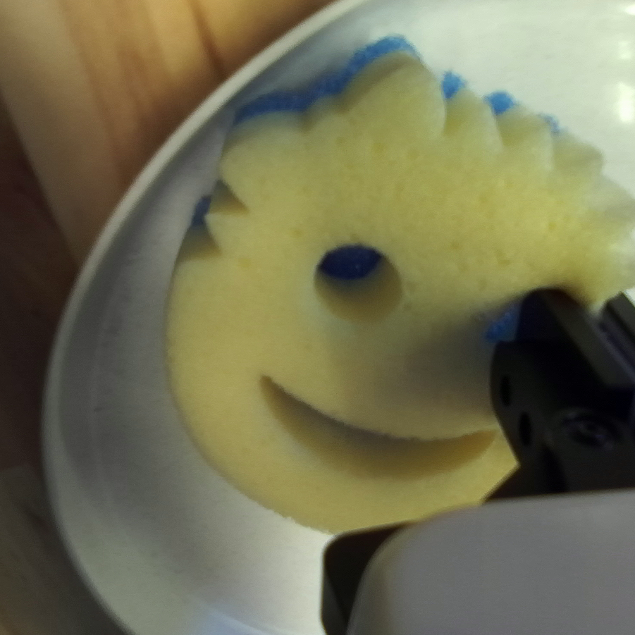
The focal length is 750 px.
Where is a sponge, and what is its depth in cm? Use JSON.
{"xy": [407, 203], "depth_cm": 13.9}
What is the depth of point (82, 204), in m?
0.174
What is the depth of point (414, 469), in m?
0.171
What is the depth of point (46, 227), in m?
0.176
